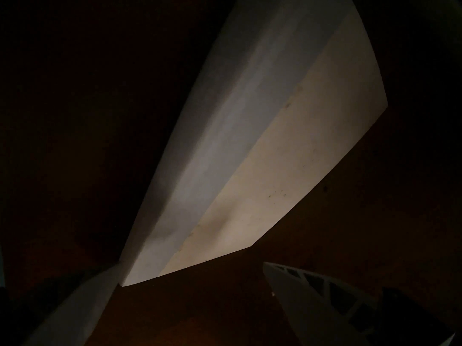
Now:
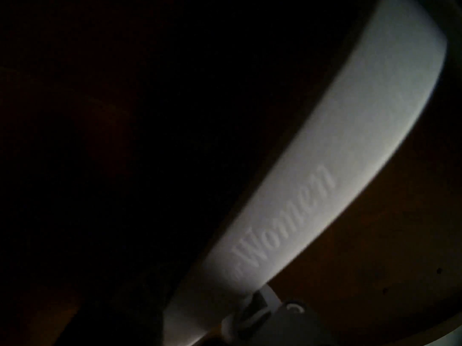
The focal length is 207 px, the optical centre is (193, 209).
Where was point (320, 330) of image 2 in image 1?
on the gripper
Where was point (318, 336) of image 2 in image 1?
on the gripper
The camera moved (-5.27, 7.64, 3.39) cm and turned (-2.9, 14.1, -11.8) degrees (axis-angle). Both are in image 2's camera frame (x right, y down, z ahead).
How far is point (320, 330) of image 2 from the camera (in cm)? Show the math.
Same point in image 1: it moves with the camera, so can't triangulate
Depth: about 6.5 cm
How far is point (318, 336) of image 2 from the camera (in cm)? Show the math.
Same point in image 1: it moves with the camera, so can't triangulate
Depth: about 6.3 cm
